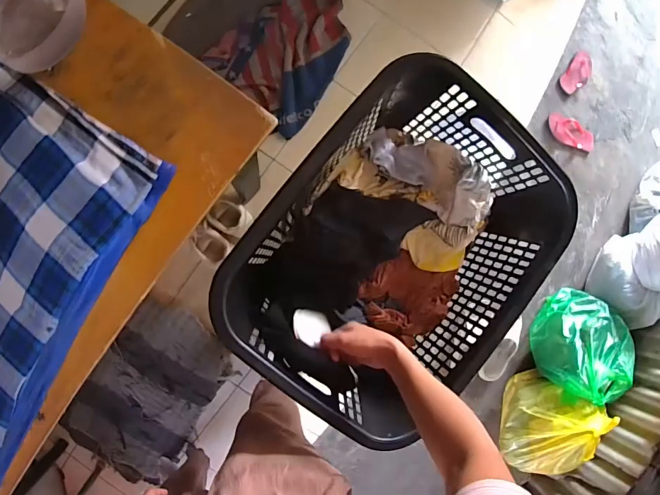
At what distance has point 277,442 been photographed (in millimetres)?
650

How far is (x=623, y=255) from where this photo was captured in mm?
1186

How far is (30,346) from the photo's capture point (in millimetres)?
427

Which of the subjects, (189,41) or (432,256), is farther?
(189,41)

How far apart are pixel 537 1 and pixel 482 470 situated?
5.427ft

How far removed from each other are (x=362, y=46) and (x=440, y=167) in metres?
0.606

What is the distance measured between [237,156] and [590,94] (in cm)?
144.0

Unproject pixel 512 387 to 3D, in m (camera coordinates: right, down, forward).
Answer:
(0.595, 0.456, 1.283)

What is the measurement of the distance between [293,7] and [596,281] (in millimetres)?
1303

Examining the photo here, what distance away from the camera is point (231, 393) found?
118.8 centimetres

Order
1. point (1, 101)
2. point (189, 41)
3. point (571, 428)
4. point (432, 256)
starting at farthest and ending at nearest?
point (189, 41), point (571, 428), point (432, 256), point (1, 101)

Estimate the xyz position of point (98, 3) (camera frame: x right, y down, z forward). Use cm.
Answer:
(-29.0, -30.9, 43.6)

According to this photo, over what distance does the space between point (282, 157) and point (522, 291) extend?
760 mm

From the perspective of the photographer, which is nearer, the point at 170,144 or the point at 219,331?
the point at 170,144

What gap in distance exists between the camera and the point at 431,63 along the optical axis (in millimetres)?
586

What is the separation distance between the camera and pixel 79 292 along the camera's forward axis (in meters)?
0.438

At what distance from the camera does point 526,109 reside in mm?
1292

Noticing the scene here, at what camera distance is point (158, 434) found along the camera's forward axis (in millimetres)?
1139

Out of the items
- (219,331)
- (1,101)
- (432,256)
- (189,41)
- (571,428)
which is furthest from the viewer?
(189,41)

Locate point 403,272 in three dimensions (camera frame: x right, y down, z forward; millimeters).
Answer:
(137, 48, 810)

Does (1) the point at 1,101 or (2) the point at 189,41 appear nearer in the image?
(1) the point at 1,101

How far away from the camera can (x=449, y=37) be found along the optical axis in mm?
1254

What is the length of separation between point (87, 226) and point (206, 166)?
0.502 feet
